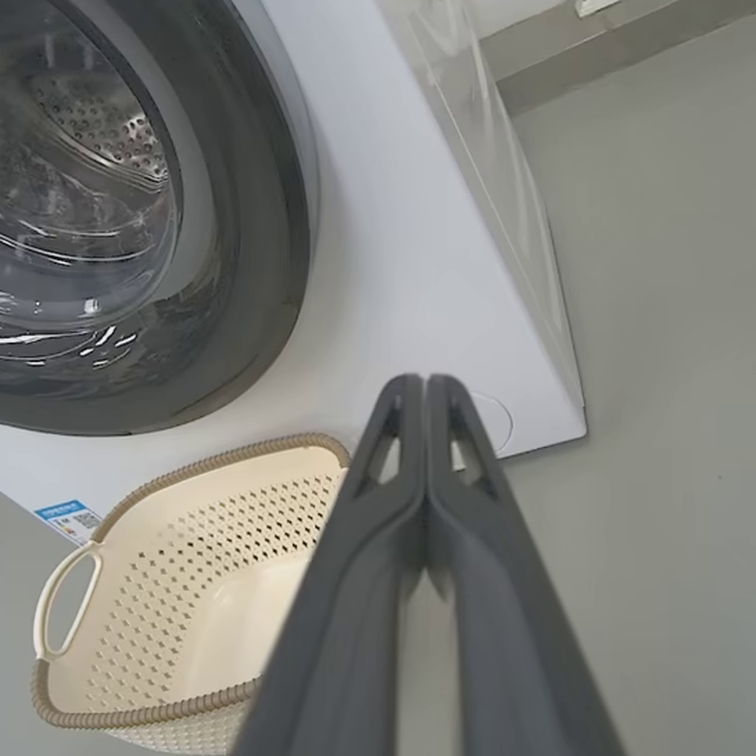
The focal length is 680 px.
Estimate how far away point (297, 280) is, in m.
0.44
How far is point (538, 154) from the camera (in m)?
1.04
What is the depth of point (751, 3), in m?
1.06
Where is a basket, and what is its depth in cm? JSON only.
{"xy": [203, 543], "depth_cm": 65.7}
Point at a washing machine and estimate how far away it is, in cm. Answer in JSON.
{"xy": [6, 53], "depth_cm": 43.7}
